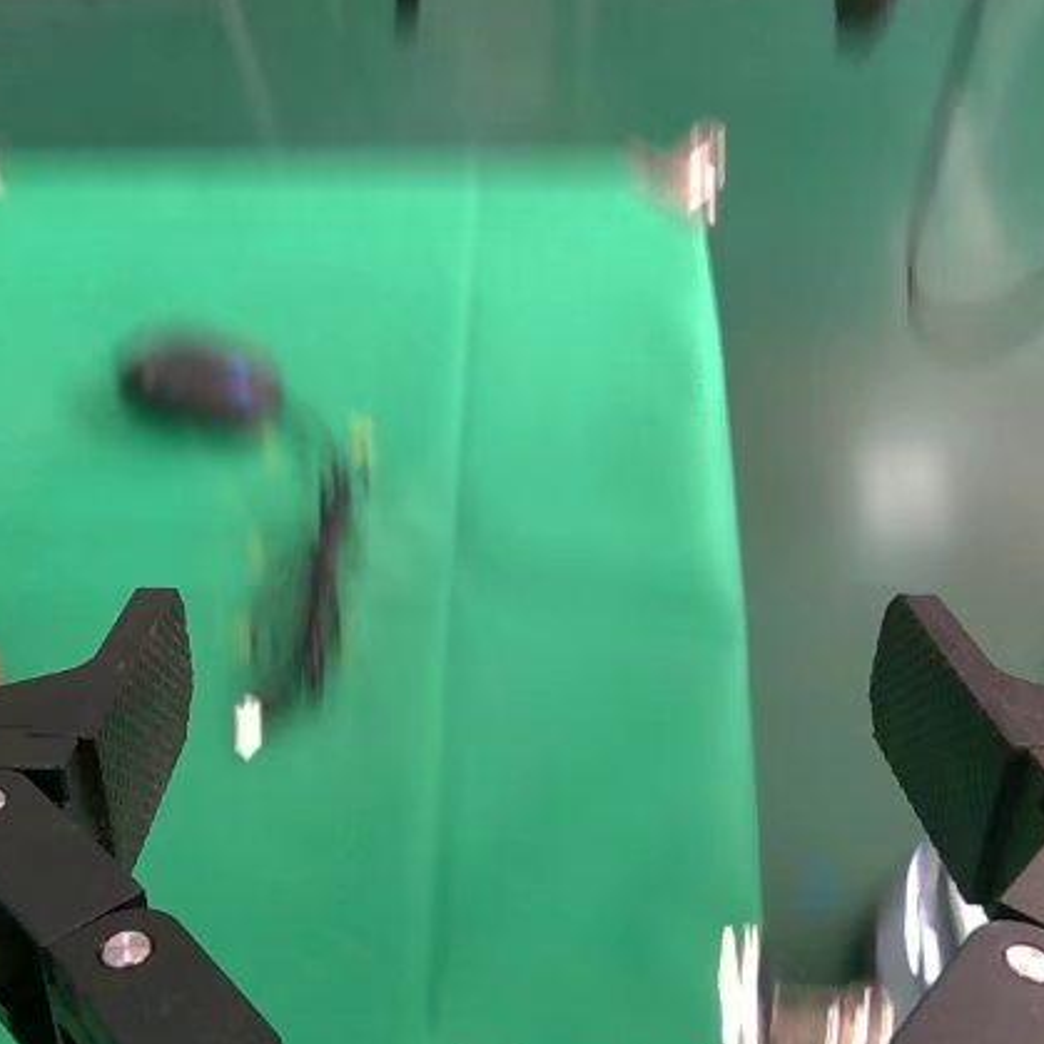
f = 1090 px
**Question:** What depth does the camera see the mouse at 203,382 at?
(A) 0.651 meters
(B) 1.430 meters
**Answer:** A

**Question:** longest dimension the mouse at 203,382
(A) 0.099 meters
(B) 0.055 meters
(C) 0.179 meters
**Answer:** A

